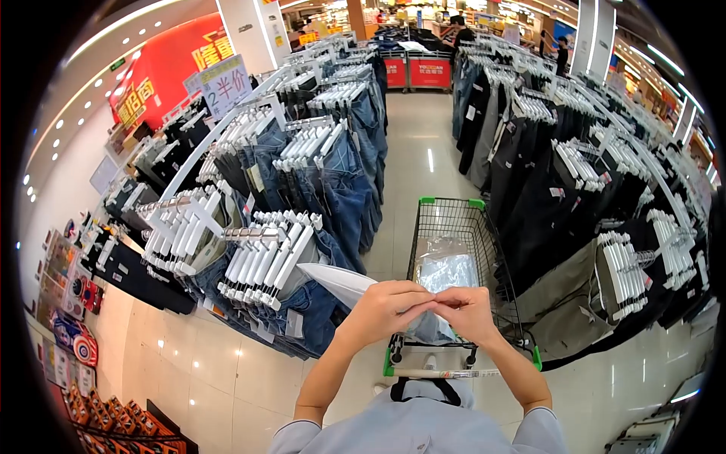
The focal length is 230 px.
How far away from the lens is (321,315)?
857 mm

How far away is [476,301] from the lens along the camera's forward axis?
12.34 inches

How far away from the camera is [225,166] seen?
2.726ft

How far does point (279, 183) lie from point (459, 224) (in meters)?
0.997

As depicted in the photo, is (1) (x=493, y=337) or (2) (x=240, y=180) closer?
(1) (x=493, y=337)

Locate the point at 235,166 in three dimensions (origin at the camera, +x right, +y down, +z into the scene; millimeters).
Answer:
(-600, -329, 834)

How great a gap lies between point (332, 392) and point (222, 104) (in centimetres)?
101.9

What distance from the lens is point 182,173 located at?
0.533 meters

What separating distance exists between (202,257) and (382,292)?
21.16 inches

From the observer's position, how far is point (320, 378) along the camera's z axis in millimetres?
343

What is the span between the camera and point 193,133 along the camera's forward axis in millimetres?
1716

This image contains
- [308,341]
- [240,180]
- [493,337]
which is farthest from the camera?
[240,180]

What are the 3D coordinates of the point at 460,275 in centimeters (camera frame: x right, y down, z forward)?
(48.7, 19.1, 124.1)

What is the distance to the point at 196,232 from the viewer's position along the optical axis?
0.491m

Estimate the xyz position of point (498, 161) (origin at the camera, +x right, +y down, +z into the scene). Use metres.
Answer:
(0.821, -0.534, 1.298)

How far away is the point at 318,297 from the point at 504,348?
2.130ft

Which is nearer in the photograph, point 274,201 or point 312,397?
point 312,397

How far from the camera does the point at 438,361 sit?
4.498 ft

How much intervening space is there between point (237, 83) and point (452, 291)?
1.107 metres

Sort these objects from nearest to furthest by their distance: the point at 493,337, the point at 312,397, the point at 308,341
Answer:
the point at 493,337
the point at 312,397
the point at 308,341

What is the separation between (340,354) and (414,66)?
424.6 cm

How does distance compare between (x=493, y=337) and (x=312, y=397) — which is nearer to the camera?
(x=493, y=337)

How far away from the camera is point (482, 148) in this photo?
176.0 centimetres
